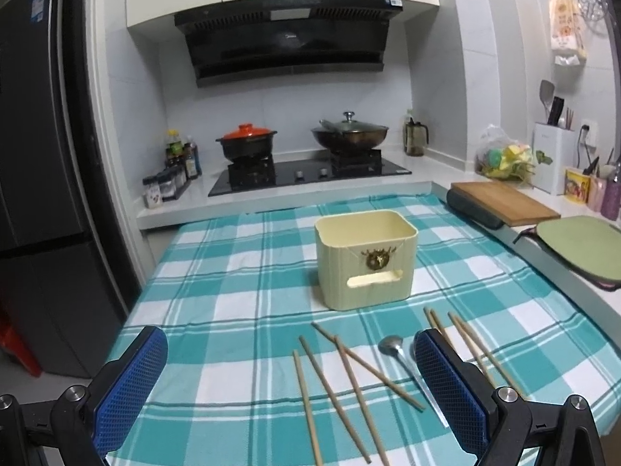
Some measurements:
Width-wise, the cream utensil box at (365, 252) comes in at 16.1 cm.
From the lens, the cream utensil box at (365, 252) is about 43.8 cm away.
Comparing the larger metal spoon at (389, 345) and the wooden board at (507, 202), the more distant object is the wooden board.
